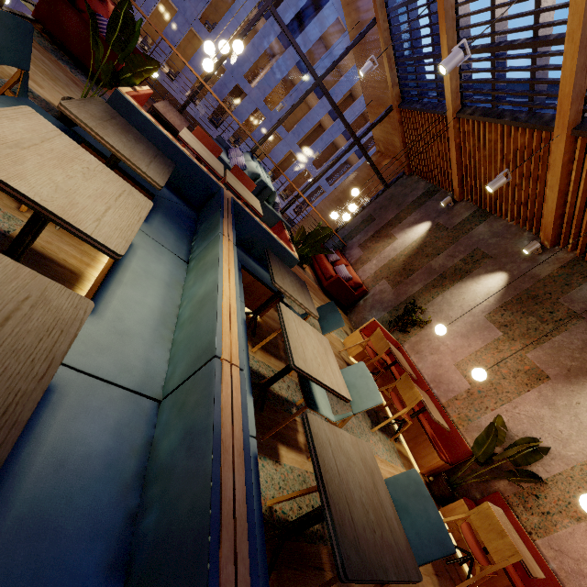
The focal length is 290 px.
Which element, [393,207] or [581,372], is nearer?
[581,372]

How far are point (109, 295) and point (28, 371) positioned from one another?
84 centimetres

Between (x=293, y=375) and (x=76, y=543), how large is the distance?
2663 mm

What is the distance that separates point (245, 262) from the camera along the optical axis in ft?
10.6

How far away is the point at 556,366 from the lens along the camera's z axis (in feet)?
14.8

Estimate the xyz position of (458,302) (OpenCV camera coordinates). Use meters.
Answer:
(3.46, 0.18, 6.17)

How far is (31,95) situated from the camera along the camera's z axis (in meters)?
2.90

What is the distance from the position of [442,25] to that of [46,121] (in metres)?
7.14

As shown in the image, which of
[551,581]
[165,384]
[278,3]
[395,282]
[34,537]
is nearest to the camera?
[34,537]

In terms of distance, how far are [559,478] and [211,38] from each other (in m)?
26.8

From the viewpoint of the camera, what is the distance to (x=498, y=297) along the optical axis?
5.67 meters

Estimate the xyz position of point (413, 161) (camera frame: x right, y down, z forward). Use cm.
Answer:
(379, -416, 928)

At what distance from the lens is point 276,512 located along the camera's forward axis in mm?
1945

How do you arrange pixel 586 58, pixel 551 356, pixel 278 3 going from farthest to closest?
pixel 278 3, pixel 551 356, pixel 586 58

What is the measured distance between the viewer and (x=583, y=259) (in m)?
5.07

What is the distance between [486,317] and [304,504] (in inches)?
200

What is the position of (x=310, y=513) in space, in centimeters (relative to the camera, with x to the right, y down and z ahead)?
(9, 114, 152)

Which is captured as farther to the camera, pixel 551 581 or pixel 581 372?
pixel 581 372

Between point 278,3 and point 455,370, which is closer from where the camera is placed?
point 455,370

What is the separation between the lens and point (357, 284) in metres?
8.05

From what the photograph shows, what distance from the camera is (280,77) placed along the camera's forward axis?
21688mm

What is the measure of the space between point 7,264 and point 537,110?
7074 mm

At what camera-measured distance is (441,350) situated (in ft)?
19.1
